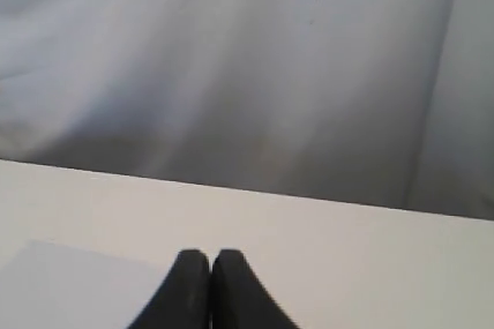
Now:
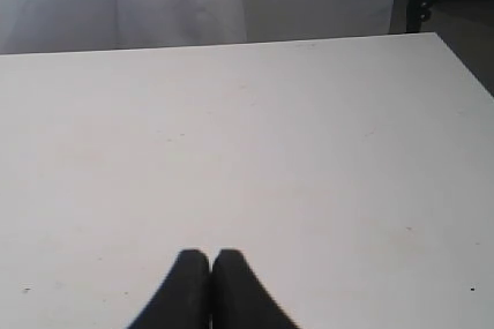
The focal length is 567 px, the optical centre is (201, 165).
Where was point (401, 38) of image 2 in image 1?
out of view
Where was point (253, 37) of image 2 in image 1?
out of view
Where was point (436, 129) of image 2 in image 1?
out of view
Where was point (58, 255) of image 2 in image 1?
out of view
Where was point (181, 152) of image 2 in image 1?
out of view
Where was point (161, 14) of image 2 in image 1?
[478, 155]
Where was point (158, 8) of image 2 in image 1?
[477, 148]
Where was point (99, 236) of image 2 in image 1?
out of view
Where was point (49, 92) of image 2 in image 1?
[355, 275]
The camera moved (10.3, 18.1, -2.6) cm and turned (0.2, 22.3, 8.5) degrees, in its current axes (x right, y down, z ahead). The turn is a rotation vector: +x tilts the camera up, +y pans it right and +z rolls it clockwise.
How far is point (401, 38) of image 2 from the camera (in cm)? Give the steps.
Same point in image 1: out of view, so can't triangulate
Depth ≈ 68.3 cm
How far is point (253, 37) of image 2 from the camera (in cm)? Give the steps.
Same point in image 1: out of view, so can't triangulate
Depth ≈ 92.5 cm
